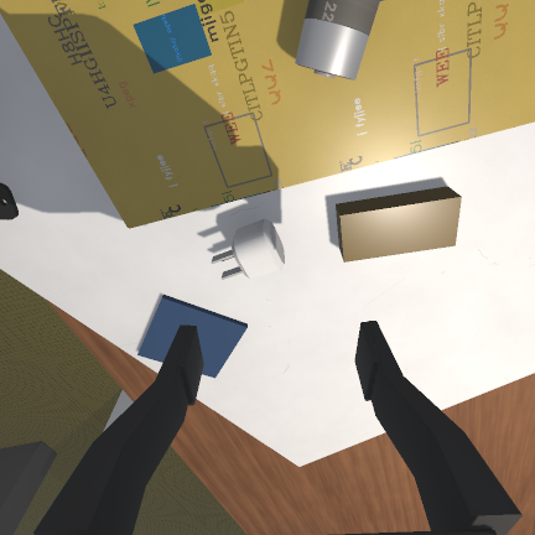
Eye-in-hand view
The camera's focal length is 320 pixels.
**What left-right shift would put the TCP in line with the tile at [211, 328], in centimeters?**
5.1 left

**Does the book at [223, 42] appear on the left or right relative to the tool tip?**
left

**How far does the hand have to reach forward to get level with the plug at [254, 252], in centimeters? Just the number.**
5.4

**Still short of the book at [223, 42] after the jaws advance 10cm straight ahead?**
No

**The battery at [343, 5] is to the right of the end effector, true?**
Yes

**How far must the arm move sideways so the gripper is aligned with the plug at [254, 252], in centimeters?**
1.3 left

